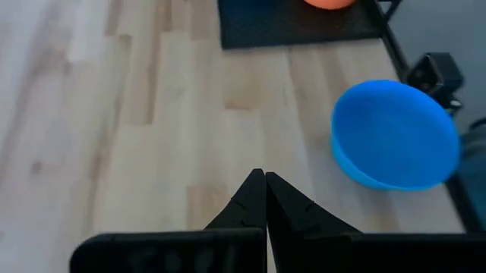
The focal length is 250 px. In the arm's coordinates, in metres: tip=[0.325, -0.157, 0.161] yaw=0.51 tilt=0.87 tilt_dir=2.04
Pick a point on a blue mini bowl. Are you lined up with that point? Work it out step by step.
Blue mini bowl: at (396, 143)
Where the gripper would land if it went straight down: (249, 234)
Offset right in the image: about 0.169 m
Offset up in the image: about 0.097 m
Image right, in the arm's axes = (cos(yaw), sin(yaw)) = (cos(0.51), sin(0.51)) = (0.873, 0.488)
Image up, in the arm's axes = (-sin(yaw), cos(yaw)) = (-0.488, 0.873)
Move = offset right * image right + offset up * image up = 0.169 * (0.873, 0.488) + 0.097 * (-0.488, 0.873) = (0.100, 0.167) m
New position = tip + move = (0.325, -0.157) + (0.100, 0.167) = (0.425, 0.010) m
Distance to move = sqrt(0.100^2 + 0.167^2) = 0.195 m
Lined up (within 0.02 m)? 0.195 >= 0.02, so no
